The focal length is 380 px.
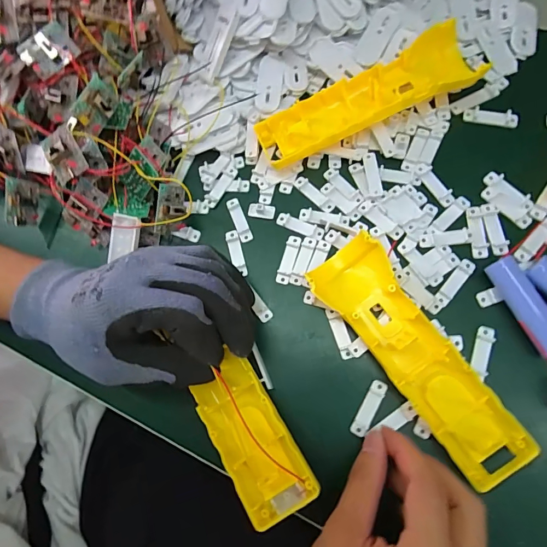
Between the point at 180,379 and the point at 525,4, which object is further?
the point at 525,4

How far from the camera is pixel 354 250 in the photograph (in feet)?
0.839

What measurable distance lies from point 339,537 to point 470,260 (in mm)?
186

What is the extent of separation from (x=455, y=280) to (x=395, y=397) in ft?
0.287

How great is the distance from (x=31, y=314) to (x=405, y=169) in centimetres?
27.6

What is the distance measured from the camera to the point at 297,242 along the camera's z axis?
0.917ft

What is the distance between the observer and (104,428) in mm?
343

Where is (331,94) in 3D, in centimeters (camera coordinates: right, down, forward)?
(4.3, -13.3, 28.2)

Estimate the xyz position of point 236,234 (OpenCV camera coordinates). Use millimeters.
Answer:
(-28, -30, 288)

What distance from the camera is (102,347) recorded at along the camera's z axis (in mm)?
216

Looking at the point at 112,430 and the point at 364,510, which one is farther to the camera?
the point at 112,430

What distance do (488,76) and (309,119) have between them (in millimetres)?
134

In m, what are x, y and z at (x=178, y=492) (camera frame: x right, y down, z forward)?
(-0.070, 0.161, 0.280)

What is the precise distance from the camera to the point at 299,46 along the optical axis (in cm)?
29.9

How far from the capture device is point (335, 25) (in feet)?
0.946

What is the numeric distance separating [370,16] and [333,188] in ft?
0.449

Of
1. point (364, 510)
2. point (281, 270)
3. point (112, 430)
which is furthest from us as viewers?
point (112, 430)

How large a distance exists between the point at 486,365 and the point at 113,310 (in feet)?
0.741

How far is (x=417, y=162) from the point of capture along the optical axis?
27.8cm

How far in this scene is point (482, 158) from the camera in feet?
0.889

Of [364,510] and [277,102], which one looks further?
[277,102]

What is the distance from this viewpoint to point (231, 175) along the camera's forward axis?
0.983ft

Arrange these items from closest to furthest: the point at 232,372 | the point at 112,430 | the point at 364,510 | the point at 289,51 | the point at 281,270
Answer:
the point at 364,510, the point at 232,372, the point at 281,270, the point at 289,51, the point at 112,430
